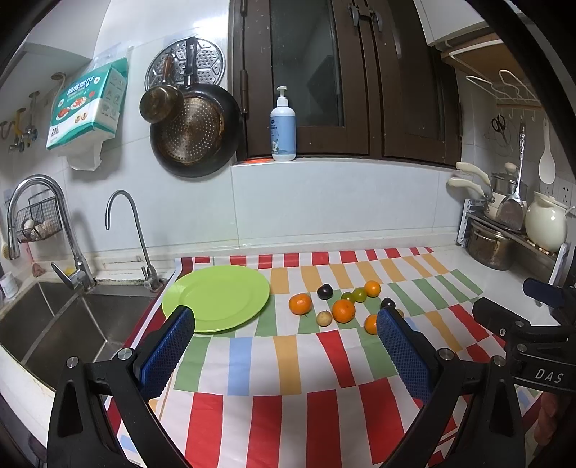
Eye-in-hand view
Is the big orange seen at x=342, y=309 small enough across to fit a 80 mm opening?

yes

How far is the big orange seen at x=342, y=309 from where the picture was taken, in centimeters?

Maybe 34.4 cm.

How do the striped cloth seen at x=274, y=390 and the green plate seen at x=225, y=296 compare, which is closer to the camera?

That would be the striped cloth.

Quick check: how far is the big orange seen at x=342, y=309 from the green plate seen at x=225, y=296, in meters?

Just about 0.231 m.

